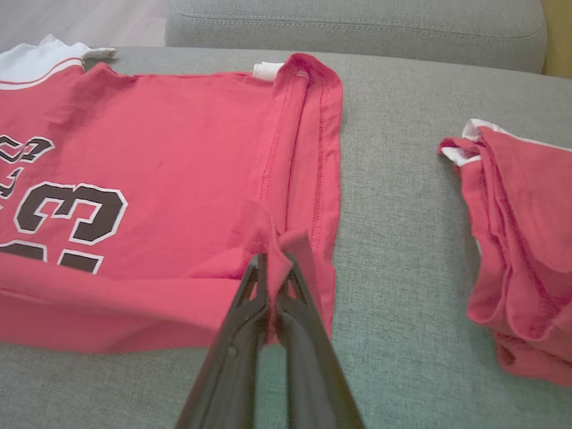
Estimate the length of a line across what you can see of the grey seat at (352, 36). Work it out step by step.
Real size ≈ 52.9 cm
Opposite edges: (165, 36), (546, 36)
Size in the image = 546 − 165 = 381 px
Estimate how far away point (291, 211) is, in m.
0.189
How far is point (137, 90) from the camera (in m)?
0.260
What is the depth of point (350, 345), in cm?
15.7
